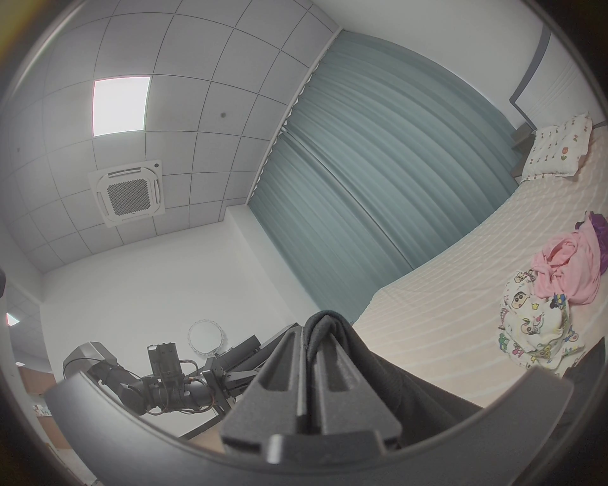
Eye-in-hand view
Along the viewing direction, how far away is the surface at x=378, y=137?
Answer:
Depth: 1.39 m.
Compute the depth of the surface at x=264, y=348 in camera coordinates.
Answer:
It's 1.87 m away.
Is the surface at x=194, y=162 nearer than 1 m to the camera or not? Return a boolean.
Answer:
false
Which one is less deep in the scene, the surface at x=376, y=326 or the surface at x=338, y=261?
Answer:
The surface at x=376, y=326 is closest.
